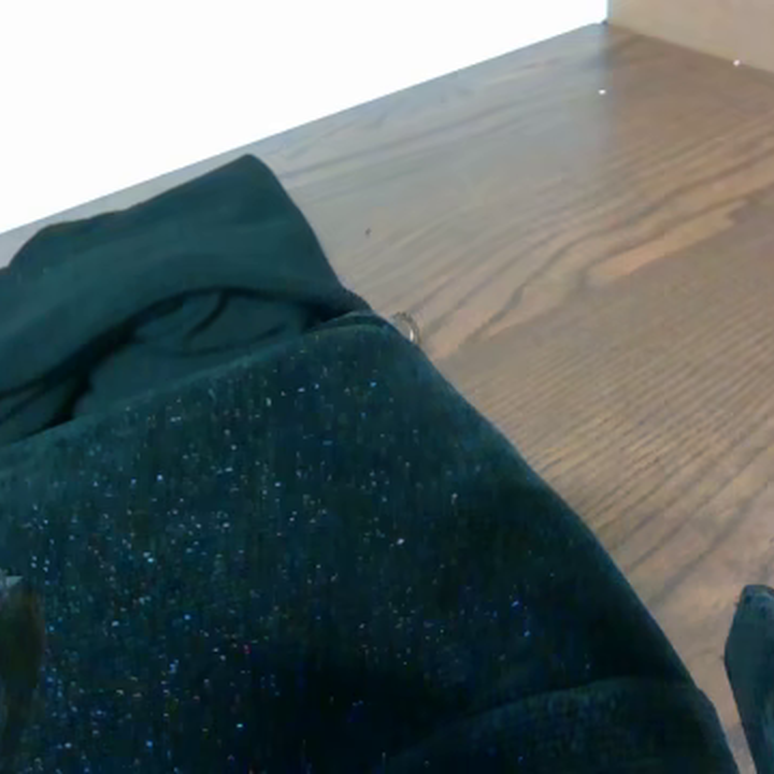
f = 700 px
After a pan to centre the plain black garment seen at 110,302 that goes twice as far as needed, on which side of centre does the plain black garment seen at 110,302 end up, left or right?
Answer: Right
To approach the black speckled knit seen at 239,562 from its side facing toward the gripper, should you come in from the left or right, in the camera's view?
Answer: Right
